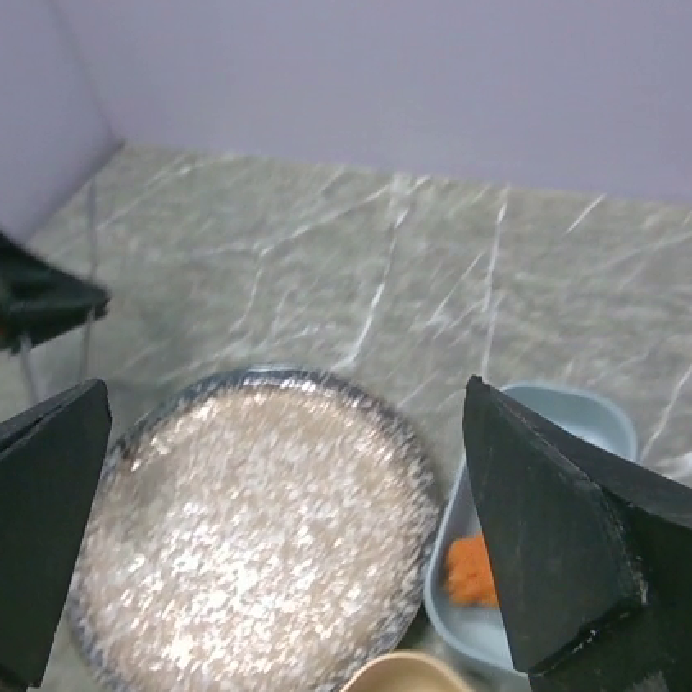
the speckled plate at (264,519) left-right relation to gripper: Left
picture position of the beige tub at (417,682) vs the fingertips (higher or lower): Lower
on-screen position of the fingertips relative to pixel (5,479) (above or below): Above
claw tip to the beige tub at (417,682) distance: 0.30 metres
